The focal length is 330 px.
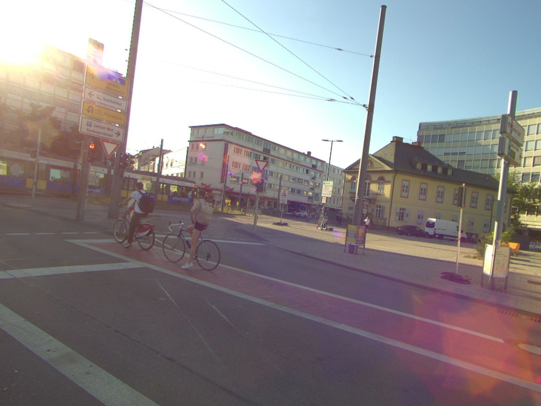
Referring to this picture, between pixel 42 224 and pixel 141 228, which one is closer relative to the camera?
pixel 141 228

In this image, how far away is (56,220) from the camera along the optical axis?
13316mm

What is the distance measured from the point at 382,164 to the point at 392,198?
5183 millimetres

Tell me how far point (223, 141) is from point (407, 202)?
3579cm

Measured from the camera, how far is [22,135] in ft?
155

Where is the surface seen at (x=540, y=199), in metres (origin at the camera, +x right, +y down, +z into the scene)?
(47.28, -0.55, 56.92)

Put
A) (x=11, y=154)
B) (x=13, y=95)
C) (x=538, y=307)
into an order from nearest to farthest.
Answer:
1. (x=538, y=307)
2. (x=11, y=154)
3. (x=13, y=95)

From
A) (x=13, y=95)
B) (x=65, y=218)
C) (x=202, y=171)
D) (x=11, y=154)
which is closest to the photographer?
(x=65, y=218)

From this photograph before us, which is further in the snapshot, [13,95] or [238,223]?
[13,95]

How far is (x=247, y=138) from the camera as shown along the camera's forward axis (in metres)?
71.4

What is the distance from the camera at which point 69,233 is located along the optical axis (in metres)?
10.3

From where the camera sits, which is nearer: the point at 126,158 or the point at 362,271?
the point at 362,271

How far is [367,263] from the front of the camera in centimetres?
1231

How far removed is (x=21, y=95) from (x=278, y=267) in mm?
52903

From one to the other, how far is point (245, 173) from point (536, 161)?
195 feet

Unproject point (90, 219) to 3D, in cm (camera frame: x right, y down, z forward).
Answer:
(-807, 70, 1526)

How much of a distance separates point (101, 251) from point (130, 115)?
11124 mm

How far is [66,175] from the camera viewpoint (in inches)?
1109

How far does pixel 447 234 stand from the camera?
42807 millimetres

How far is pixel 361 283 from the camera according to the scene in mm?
8774

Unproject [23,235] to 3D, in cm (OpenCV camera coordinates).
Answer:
(-656, 83, 905)

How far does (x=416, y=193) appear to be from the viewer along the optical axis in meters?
51.4

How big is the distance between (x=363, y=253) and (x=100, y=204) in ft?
65.7
